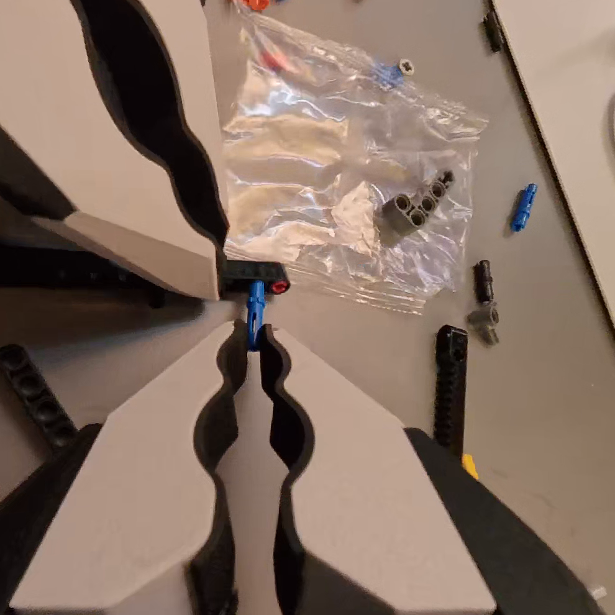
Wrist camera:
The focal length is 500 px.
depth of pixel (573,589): 7 centimetres
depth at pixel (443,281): 21 centimetres
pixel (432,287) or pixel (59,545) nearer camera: pixel (59,545)
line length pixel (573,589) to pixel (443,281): 15 centimetres
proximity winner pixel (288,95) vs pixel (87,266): pixel (87,266)
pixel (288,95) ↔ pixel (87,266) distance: 10 centimetres
